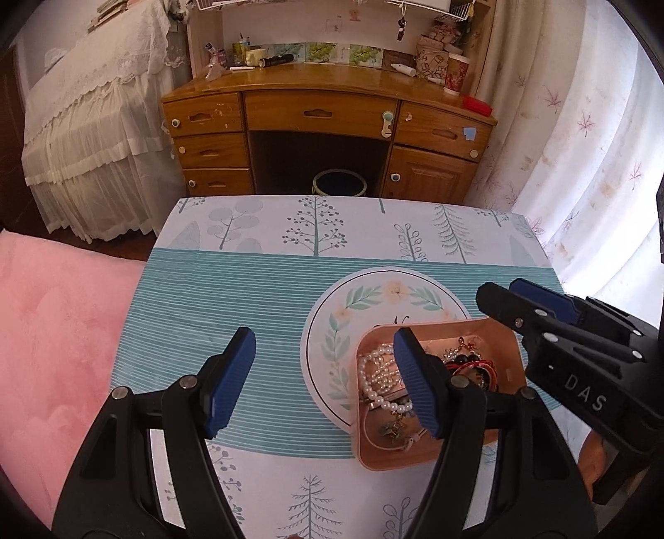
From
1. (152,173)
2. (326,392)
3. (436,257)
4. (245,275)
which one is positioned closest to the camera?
(326,392)

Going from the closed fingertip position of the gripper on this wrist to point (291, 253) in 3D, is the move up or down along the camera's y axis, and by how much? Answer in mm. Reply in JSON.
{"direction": "up", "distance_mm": 44}

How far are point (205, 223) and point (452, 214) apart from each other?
39.5cm

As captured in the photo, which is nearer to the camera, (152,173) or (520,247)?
(520,247)

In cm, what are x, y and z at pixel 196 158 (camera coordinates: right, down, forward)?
(-51.6, -41.1, 86.7)

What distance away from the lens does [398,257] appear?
12.86 inches

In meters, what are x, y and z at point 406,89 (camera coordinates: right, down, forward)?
(0.268, -0.567, 0.677)

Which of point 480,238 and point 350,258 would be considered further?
point 480,238

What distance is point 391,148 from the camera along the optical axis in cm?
77.9

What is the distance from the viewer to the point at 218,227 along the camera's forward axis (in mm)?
348

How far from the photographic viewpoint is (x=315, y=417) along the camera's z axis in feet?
0.679

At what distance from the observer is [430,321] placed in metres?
0.272

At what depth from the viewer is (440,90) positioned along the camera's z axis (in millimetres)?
758

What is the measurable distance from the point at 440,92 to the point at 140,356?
1101 mm

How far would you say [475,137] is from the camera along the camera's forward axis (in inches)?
26.65

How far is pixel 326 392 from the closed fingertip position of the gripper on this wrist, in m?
0.130

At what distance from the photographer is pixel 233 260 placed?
313 mm

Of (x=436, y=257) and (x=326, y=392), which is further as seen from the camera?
(x=436, y=257)

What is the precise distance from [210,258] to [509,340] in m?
0.373

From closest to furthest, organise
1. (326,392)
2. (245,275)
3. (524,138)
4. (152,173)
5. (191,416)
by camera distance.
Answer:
(191,416) < (326,392) < (245,275) < (524,138) < (152,173)

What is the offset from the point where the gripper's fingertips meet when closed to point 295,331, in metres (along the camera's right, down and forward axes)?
(-0.032, 0.040, 0.130)

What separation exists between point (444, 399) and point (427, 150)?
86.4 cm

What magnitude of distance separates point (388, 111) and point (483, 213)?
476 millimetres

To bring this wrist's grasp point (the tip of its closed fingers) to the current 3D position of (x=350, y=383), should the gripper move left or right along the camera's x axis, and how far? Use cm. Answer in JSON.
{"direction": "right", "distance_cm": 2.4}

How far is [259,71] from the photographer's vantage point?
2.633 feet

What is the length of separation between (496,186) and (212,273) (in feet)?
2.714

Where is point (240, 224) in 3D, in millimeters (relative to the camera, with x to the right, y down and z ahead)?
(-122, -52, 351)
